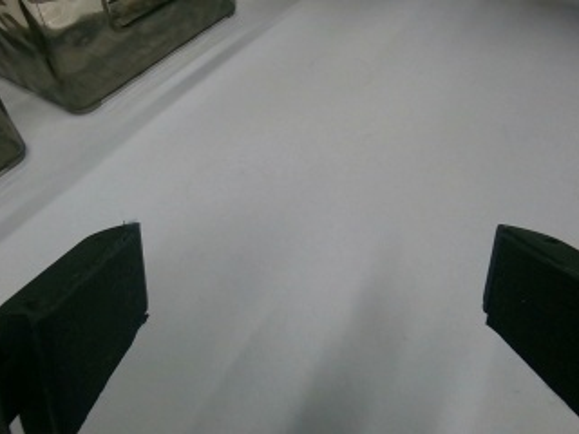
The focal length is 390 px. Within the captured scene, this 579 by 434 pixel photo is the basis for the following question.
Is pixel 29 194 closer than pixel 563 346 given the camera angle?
No

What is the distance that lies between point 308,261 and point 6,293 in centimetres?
11.5

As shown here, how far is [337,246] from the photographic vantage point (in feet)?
0.55

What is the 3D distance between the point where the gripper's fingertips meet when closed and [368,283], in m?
0.06

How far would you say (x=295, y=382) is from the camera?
13.2 cm

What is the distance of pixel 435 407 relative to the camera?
0.430ft

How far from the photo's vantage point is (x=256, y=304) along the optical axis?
0.488 feet

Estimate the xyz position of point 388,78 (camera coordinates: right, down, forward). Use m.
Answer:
(0.062, -0.088, 0.250)

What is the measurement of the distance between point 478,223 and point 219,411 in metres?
0.14

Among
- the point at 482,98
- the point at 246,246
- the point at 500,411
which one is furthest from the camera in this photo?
the point at 482,98

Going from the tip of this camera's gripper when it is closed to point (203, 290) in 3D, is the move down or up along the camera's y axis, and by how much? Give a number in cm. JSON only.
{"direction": "down", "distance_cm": 2.1}

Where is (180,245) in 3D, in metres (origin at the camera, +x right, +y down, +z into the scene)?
(-0.045, 0.012, 0.162)

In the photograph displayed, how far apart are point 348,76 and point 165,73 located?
0.11 metres

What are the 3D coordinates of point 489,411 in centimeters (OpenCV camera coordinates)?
(6.7, 6.5, 13.2)

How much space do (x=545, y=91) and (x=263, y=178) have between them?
0.654 ft

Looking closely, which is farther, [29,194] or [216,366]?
[29,194]

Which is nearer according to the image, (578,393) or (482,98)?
(578,393)

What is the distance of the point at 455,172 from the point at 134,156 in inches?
6.33

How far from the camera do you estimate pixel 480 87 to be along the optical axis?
251mm

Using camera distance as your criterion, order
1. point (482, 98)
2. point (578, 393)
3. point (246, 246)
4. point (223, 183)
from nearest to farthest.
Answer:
point (578, 393) < point (246, 246) < point (223, 183) < point (482, 98)

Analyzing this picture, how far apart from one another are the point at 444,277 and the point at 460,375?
0.04m

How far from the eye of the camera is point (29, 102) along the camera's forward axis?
0.683 ft

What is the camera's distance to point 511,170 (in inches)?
8.11

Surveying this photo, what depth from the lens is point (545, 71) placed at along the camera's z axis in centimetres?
27.0

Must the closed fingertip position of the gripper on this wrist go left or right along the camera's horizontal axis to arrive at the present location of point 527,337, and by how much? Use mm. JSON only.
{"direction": "right", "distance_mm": 41}

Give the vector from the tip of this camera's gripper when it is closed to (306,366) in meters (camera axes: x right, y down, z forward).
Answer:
(-0.001, 0.044, 0.022)

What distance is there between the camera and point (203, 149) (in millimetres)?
198
